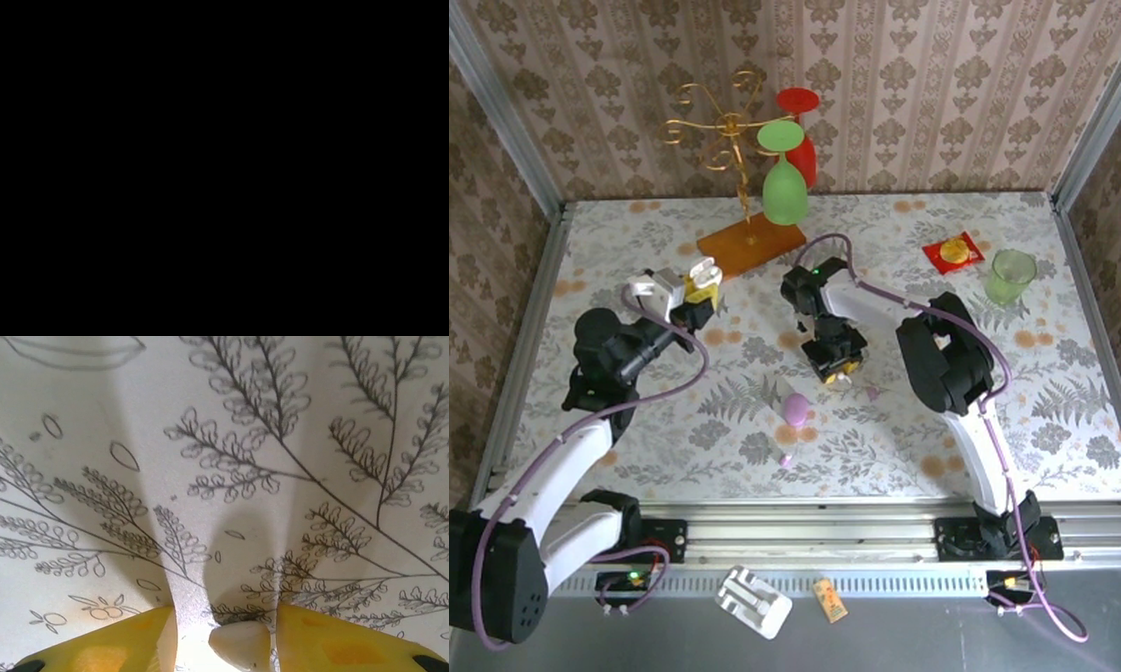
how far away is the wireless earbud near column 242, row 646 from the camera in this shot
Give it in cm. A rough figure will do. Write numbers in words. nine centimetres
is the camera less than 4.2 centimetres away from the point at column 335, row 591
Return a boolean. false
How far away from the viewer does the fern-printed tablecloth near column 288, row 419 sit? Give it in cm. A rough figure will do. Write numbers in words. six centimetres
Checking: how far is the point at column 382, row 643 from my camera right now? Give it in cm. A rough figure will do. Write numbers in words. seven centimetres
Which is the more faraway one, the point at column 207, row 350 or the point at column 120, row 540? the point at column 120, row 540
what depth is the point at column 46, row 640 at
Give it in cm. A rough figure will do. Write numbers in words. ten centimetres
